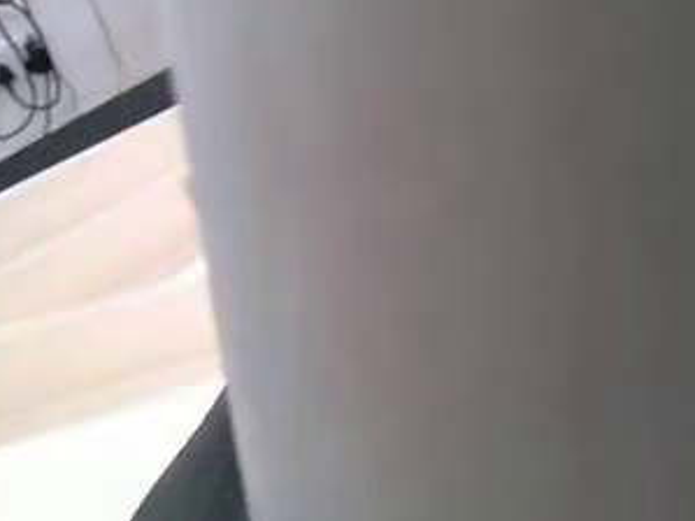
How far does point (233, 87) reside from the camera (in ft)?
0.169

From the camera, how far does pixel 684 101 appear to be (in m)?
0.040

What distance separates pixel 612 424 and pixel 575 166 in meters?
0.015

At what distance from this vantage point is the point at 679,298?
0.045 meters

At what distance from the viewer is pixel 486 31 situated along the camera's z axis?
4.2 cm

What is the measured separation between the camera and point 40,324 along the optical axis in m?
0.319

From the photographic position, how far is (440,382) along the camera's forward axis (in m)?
0.051

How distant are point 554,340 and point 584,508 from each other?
0.011 m

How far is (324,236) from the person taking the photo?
0.050 m

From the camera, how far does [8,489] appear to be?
0.873ft

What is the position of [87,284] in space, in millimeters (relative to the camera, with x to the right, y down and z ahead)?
(-88, 8, 336)

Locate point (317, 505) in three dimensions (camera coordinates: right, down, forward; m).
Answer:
(-0.002, 0.015, 0.059)

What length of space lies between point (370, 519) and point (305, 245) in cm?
1.8

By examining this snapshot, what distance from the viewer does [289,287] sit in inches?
2.11

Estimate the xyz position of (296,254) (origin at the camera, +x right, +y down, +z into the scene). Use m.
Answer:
(-0.003, 0.000, 0.052)

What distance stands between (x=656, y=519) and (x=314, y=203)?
2.6cm

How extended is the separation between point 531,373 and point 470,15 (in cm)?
1.9
